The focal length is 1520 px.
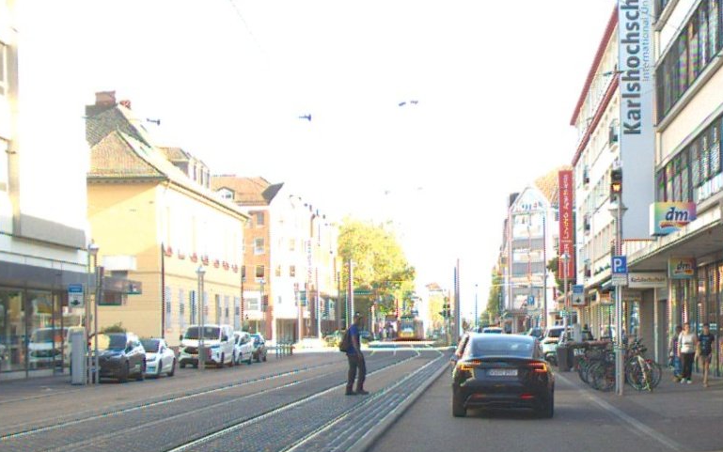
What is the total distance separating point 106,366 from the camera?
5227 centimetres

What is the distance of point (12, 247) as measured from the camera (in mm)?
55114

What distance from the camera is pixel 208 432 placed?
2262 centimetres

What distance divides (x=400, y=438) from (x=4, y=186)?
36.7 m

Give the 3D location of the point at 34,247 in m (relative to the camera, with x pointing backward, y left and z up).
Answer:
(-57.58, 12.00, -0.82)

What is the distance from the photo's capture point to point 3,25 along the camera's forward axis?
180ft

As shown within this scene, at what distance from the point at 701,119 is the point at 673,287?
8.70 m

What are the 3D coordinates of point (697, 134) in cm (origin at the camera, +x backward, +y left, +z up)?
(-4565, -1019, 266)

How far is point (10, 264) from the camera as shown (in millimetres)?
48666

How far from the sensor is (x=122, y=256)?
78292mm

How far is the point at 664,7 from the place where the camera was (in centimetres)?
5356

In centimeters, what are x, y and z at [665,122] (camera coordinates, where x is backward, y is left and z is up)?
(-5383, -1084, 355)

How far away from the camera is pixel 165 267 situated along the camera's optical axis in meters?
79.2

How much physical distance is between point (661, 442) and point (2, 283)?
119 ft

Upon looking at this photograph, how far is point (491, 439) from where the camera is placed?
2129 cm
